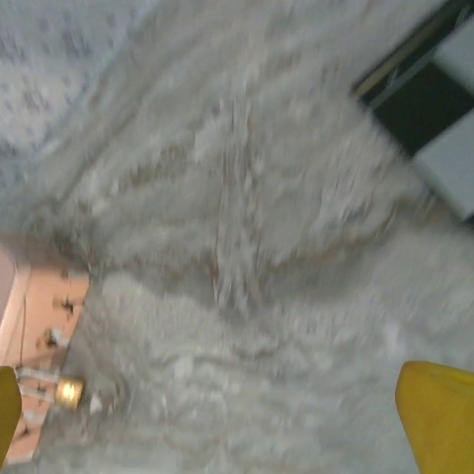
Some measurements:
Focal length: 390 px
If the gripper shifted slightly right, as seen from its camera, would its distance to the padlock near (67, 391) become smaller or larger?
1: larger
2: smaller
1: larger
To push the padlock near (67, 391) away from the gripper, which side of it should your hand go on, right or left, as seen from the camera?
1: left
2: right
2: right
